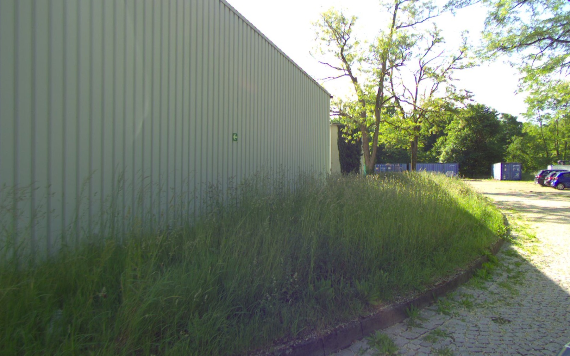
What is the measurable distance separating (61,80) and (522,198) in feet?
72.5

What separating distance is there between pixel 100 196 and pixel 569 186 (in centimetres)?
3630

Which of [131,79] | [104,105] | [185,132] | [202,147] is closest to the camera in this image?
[104,105]

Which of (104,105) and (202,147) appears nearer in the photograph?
(104,105)

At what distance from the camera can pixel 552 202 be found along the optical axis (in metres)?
16.5

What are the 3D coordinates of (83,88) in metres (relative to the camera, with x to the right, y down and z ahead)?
(-2.80, -1.20, 4.92)

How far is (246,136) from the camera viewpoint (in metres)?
8.67

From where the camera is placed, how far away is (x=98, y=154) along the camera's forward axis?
5.17m

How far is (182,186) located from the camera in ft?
22.1

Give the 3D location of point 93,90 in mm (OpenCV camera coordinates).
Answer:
(-2735, -1210, 5067)

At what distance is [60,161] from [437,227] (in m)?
5.90

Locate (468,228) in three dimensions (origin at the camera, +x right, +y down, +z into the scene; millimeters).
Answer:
(3767, 1005, 7072)

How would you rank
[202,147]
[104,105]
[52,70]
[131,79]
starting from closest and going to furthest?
1. [52,70]
2. [104,105]
3. [131,79]
4. [202,147]

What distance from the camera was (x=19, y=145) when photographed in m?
4.25

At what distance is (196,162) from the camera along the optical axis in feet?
23.1

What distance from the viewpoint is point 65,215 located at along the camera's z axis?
4.75m

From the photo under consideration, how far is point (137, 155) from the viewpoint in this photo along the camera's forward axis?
19.0 feet

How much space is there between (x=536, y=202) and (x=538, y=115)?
52.7 m

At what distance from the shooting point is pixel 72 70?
15.7 ft

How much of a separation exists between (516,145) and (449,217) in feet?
257

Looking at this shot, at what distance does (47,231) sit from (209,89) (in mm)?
4035

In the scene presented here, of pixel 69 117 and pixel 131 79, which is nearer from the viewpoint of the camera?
pixel 69 117

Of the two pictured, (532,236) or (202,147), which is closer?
(202,147)
